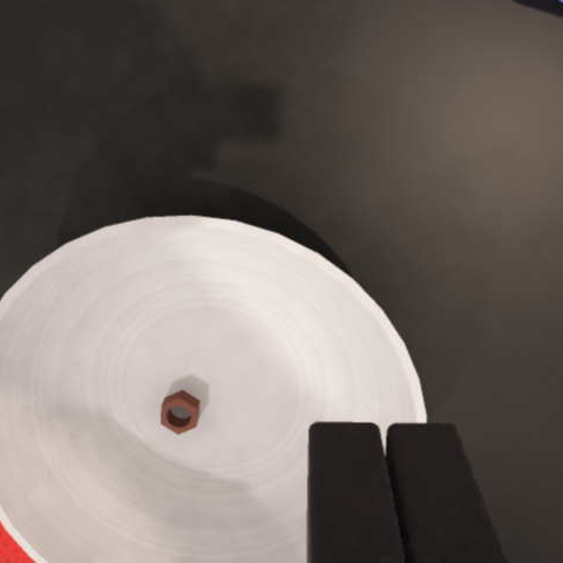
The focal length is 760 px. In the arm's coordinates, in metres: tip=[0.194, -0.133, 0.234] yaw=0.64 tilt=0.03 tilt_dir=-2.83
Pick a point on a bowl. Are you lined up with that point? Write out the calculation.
Bowl: at (150, 341)
Going straight down, the gripper lands at: (344, 193)
Error right in the picture ≈ -0.068 m
Error up in the picture ≈ -0.054 m
Picture right, in the arm's axes = (cos(yaw), sin(yaw)) = (cos(0.64), sin(0.64)) = (0.802, 0.597)
Picture up, in the arm's axes = (-sin(yaw), cos(yaw)) = (-0.597, 0.802)
Move = error right × picture right + error up × picture up = -0.068 × (0.802, 0.597) + (-0.054) × (-0.597, 0.802) = (-0.022, -0.084) m
Target = tip + move = (0.194, -0.133) + (-0.022, -0.084) = (0.172, -0.217) m
Distance to move = √((-0.022)² + (-0.084)²) = 0.087 m
Lined up (within 0.02 m)? 0.087 ≥ 0.02, so no
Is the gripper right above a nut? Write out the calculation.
Nut: at (176, 421)
Going straight down, the gripper lands at: (344, 193)
Error right in the picture ≈ -0.059 m
Error up in the picture ≈ -0.084 m
Picture right, in the arm's axes = (cos(yaw), sin(yaw)) = (cos(0.64), sin(0.64)) = (0.802, 0.597)
Picture up, in the arm's axes = (-sin(yaw), cos(yaw)) = (-0.597, 0.802)
Move = error right × picture right + error up × picture up = -0.059 × (0.802, 0.597) + (-0.084) × (-0.597, 0.802) = (0.003, -0.103) m
Target = tip + move = (0.194, -0.133) + (0.003, -0.103) = (0.197, -0.236) m
Distance to move = √(0.003² + (-0.103)²) = 0.103 m
Lined up (within 0.02 m)? 0.103 ≥ 0.02, so no
